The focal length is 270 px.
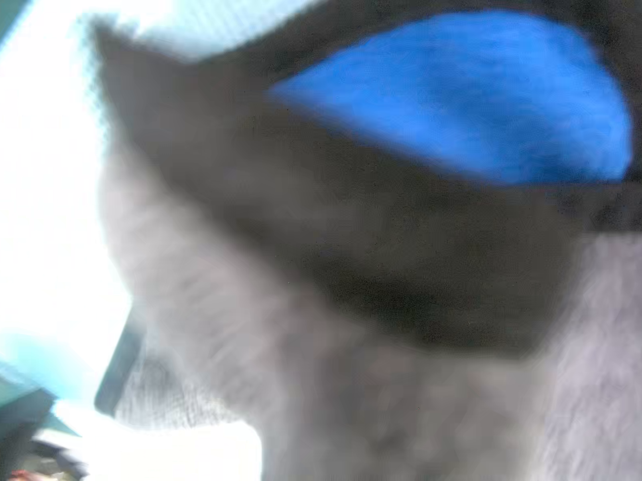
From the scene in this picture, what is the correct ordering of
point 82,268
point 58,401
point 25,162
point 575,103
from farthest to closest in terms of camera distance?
point 58,401, point 82,268, point 25,162, point 575,103

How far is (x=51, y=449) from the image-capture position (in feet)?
0.949

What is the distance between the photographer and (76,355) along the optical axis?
180 millimetres

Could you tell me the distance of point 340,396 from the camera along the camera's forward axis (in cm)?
7.6

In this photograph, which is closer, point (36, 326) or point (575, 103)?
point (575, 103)

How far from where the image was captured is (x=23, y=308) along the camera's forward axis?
0.542 ft

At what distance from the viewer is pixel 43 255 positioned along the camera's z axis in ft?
0.447

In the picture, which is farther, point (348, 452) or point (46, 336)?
point (46, 336)

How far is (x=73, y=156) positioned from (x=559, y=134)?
153 millimetres

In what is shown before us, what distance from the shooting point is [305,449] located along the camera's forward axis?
7.3cm

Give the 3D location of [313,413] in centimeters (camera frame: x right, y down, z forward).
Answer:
(-0.2, 4.5, 7.6)

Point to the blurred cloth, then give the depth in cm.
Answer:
(370,374), 7.8 cm

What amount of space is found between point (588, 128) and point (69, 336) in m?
0.252

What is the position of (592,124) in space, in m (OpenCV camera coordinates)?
(0.067, -0.027, 0.061)

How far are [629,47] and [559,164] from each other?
2.7 centimetres

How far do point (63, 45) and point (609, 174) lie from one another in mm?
154

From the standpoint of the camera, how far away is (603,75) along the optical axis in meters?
0.059

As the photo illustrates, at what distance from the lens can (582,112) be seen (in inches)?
2.41
